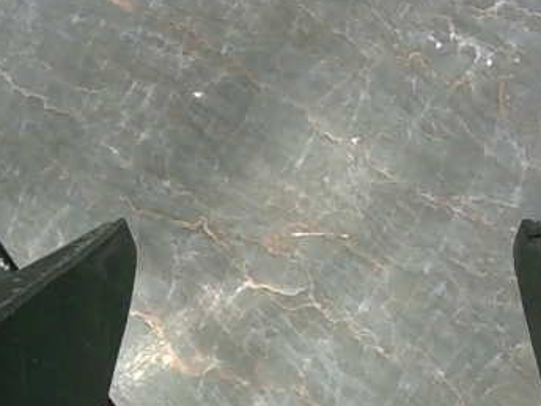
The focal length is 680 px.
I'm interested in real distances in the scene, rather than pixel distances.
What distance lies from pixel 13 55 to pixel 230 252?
0.21m

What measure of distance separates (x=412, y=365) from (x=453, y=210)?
8.8cm

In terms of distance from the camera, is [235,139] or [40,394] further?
[235,139]

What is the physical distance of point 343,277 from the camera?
1.275 ft

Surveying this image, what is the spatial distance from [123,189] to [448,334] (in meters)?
0.22

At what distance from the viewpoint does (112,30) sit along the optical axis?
45.4 cm

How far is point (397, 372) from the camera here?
0.37 metres

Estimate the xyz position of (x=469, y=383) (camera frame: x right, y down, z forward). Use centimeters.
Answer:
(10.7, 9.6, 36.2)

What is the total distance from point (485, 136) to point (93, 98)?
0.821ft

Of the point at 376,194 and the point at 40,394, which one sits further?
the point at 376,194

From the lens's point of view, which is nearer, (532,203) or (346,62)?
(532,203)

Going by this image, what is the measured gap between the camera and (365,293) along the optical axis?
384 millimetres

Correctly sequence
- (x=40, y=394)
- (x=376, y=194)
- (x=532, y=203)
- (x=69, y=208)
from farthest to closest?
1. (x=69, y=208)
2. (x=376, y=194)
3. (x=532, y=203)
4. (x=40, y=394)

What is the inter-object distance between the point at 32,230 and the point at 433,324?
259mm

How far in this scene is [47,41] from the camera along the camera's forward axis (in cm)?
46.8

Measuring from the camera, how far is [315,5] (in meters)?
0.41

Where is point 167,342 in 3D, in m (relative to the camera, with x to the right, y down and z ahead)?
(-0.060, 0.082, 0.415)

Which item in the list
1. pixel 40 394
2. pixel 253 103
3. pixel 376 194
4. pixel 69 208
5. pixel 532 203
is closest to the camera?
pixel 40 394

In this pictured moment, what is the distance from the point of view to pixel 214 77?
0.43 meters

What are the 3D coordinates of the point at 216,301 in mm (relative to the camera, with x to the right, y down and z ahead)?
(-31, 57, 409)

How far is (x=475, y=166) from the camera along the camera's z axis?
1.228 feet

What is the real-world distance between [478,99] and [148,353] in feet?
0.80

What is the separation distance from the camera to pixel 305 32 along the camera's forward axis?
414mm
